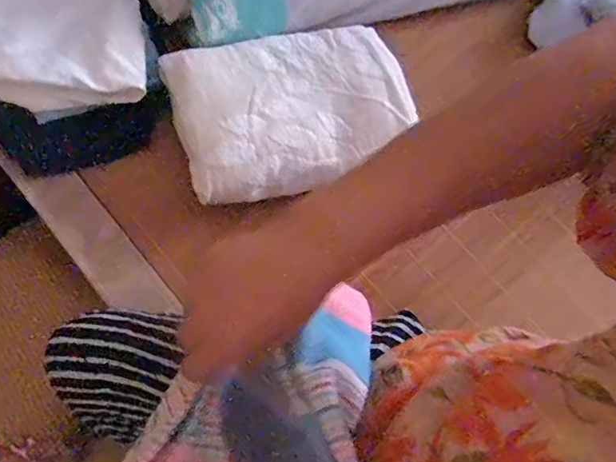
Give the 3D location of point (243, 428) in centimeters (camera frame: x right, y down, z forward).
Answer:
(-4.5, 13.4, 31.5)

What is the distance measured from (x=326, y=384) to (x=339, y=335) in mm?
58

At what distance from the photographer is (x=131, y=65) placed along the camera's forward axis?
545mm

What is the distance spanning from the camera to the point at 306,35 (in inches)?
23.85

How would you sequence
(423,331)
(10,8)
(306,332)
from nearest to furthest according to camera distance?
(306,332), (423,331), (10,8)

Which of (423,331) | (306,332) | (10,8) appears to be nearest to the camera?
(306,332)

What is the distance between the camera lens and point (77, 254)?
0.527 m

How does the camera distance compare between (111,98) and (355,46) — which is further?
(355,46)

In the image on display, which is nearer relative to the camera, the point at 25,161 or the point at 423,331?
the point at 423,331

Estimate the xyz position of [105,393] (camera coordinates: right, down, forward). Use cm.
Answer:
(-19.6, 15.7, 43.0)

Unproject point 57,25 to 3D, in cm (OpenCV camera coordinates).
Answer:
(-29.7, -24.2, 54.2)

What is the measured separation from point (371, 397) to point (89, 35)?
50.7 centimetres

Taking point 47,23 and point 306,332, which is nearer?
point 306,332

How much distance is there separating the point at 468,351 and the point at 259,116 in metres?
0.318

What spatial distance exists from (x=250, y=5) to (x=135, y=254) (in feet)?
1.066

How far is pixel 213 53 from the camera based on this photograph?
56.5 cm

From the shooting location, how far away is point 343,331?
0.399 m

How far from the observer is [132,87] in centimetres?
53.5

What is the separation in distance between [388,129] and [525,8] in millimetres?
315

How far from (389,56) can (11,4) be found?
446mm

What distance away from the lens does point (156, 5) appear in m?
0.593

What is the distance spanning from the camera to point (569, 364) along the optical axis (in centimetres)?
25.0

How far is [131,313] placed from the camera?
0.462 metres
